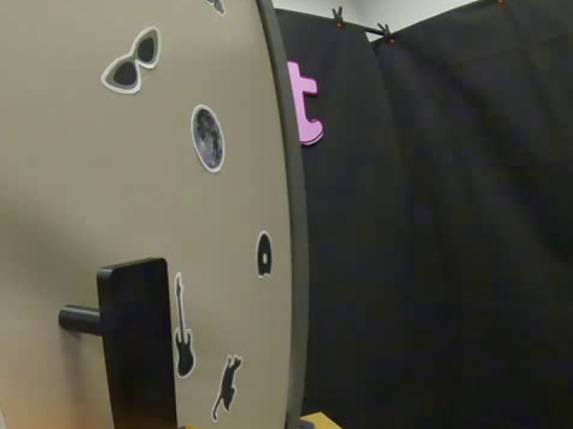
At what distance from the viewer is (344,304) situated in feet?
3.264

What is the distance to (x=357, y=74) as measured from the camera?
1.094m

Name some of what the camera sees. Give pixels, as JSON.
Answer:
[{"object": "black door handle", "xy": [139, 386]}, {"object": "grey shoe cabinet door", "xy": [59, 217]}]

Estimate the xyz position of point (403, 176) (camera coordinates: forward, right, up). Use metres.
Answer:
(1.121, 0.346, 0.132)

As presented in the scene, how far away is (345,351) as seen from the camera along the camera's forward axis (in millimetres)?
991

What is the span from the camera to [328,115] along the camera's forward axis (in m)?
1.028

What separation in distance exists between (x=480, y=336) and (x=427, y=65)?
2.771ft

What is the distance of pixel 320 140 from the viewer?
1.006 metres

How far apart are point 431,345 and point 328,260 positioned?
43.7 cm

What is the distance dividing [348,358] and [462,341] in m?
0.336

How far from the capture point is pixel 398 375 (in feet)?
3.535

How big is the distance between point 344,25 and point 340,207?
66.3cm

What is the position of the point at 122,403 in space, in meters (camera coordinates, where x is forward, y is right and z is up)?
(0.101, -0.047, -0.067)

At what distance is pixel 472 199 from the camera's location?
0.981 m

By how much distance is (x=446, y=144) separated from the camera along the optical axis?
1.029m
